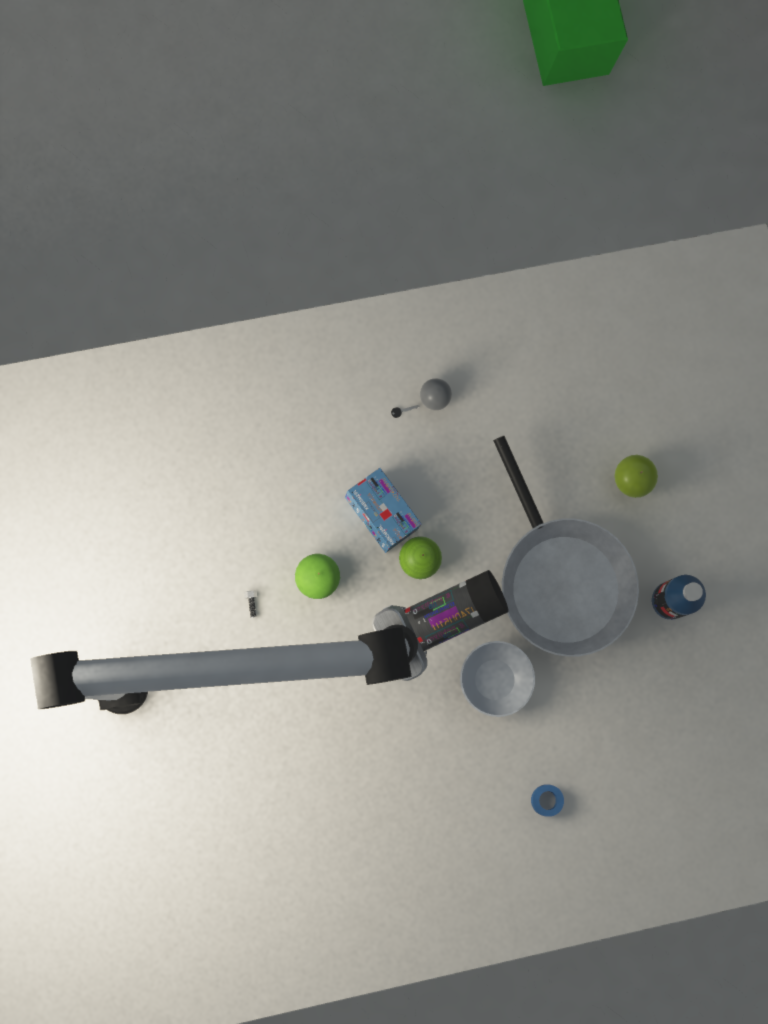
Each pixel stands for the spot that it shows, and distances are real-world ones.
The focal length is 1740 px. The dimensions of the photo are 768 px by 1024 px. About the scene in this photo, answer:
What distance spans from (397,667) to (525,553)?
0.585m

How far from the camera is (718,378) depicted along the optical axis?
10.272ft

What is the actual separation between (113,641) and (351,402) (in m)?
0.586

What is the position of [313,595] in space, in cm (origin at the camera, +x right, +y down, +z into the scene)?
(-12.0, 14.2, 295.9)

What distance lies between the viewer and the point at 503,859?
297.2cm

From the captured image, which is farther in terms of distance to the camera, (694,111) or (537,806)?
(694,111)

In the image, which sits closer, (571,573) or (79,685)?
(79,685)

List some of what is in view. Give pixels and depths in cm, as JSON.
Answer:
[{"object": "bowl", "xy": [497, 678], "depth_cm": 301.3}, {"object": "bottle", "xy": [678, 597], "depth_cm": 293.3}]

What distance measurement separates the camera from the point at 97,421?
302.3cm

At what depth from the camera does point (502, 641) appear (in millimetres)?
2990

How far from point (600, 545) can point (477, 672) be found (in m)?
0.311

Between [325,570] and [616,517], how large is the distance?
1.748 ft

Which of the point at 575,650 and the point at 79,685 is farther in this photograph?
the point at 575,650

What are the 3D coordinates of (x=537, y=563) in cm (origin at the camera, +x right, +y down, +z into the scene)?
(26.8, 9.0, 304.9)

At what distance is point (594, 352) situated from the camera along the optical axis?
3118 mm

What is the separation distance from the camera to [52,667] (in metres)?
2.449

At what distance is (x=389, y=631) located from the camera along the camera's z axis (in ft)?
8.317

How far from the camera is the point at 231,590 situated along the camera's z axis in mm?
3000
